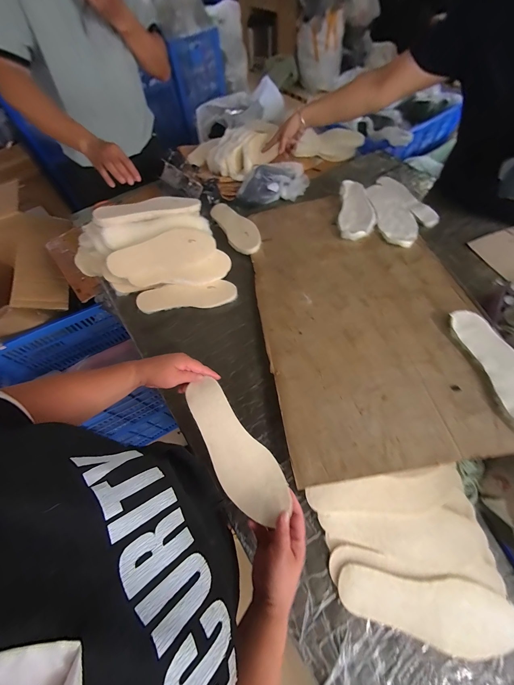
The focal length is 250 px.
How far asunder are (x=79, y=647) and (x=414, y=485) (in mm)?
493

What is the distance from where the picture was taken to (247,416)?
1.870 ft

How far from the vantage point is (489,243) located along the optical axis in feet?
2.52

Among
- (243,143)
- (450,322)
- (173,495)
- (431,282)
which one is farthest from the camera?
(243,143)

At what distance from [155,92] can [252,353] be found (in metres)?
2.61

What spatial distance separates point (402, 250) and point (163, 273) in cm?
65.7

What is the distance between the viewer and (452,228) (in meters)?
0.81

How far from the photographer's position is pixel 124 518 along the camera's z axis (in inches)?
8.56

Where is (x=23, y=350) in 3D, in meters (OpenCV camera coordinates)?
(-0.901, 0.030, 0.963)

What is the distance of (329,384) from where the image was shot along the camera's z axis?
1.754ft

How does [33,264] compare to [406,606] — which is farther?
[33,264]

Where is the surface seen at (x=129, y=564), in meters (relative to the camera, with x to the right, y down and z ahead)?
(-0.104, 0.180, 0.202)

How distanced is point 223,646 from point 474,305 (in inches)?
27.99

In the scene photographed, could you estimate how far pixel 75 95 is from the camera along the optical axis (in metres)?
0.89

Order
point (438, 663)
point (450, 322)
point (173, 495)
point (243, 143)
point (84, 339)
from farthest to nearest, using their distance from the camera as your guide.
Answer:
point (84, 339) > point (243, 143) > point (450, 322) > point (438, 663) > point (173, 495)

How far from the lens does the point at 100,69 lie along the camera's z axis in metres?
0.85

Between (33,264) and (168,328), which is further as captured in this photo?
(33,264)

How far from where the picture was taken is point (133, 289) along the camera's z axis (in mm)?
729

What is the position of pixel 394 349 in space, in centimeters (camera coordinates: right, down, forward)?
(30.1, 1.5, 54.7)

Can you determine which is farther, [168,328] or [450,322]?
[168,328]

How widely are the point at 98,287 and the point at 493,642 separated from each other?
114.3 centimetres

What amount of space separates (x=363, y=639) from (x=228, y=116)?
6.272 ft

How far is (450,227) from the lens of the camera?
2.667 feet
